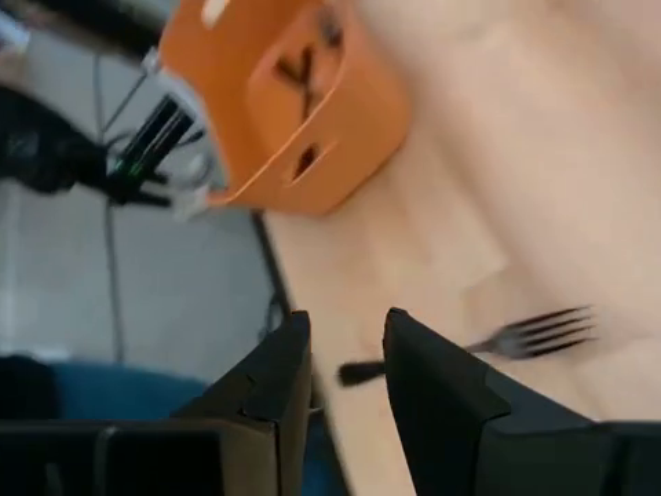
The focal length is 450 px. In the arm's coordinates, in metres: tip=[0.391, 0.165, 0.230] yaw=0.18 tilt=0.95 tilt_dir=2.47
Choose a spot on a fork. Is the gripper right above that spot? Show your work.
Fork: at (550, 332)
Spot straight below the gripper: (583, 365)
Gap right in the image ≈ -0.015 m
Gap up in the image ≈ 0.021 m
Image right, in the arm's axes = (cos(yaw), sin(yaw)) = (cos(0.18), sin(0.18)) = (0.984, 0.179)
Image up, in the arm's axes = (-sin(yaw), cos(yaw)) = (-0.179, 0.984)
Move = gap right · image right + gap up · image up = -0.015 · (0.984, 0.179) + 0.021 · (-0.179, 0.984) = (-0.019, 0.018) m
New position = tip + move = (0.391, 0.165) + (-0.019, 0.018) = (0.372, 0.183) m
Length of the move = √((-0.019)² + 0.018²) = 0.026 m
Lined up (within 0.02 m)? 0.026 ≥ 0.02, so no
